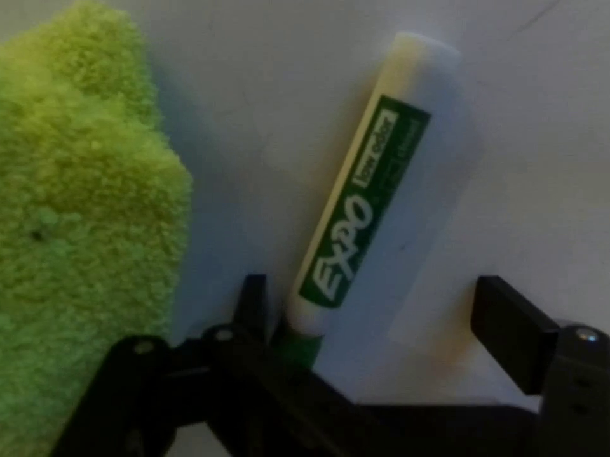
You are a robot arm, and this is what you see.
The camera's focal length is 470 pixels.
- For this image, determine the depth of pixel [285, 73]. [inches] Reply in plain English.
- It's 5.5 in away.
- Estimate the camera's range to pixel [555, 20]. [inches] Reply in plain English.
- Around 5.5 in.
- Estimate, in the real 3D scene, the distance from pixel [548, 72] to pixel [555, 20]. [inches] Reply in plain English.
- Around 0.6 in, point to point.
